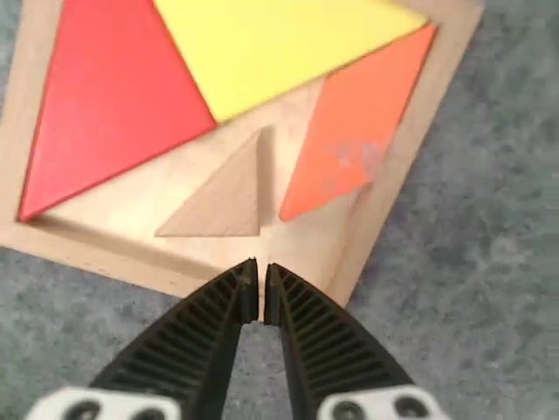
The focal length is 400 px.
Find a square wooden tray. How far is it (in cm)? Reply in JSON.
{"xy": [52, 237], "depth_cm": 12.8}
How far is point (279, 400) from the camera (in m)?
0.16
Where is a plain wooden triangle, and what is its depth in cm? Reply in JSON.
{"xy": [223, 197], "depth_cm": 13.0}
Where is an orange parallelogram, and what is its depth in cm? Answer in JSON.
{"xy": [354, 122], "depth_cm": 12.5}
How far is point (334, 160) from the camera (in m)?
0.13
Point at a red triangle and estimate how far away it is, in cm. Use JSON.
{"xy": [114, 97], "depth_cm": 11.6}
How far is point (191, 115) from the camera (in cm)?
11.8
